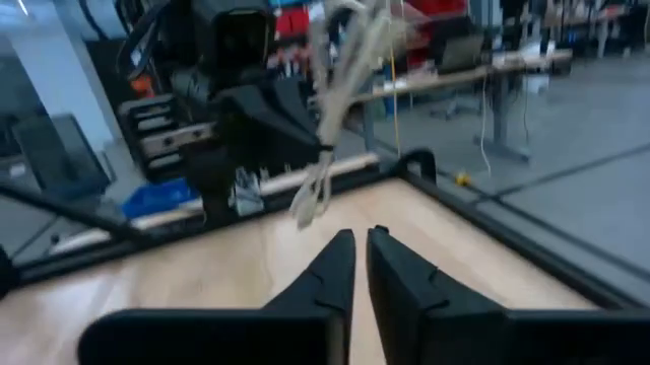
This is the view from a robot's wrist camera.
- Looking at this photo, what's the depth of the point at 638,224? [m]
- 1.70 meters.
- The point at 532,24 is how far from the camera? [m]
- 4.53 meters.
- What's the distance from my viewpoint to the point at 439,128? [m]
- 3.96 meters.
- How far is the point at 632,129 from me, looking through this camera? [m]
- 2.83 meters.
- Can you tell if the point at 407,134 is closer to the camera than the point at 506,131?
- No.
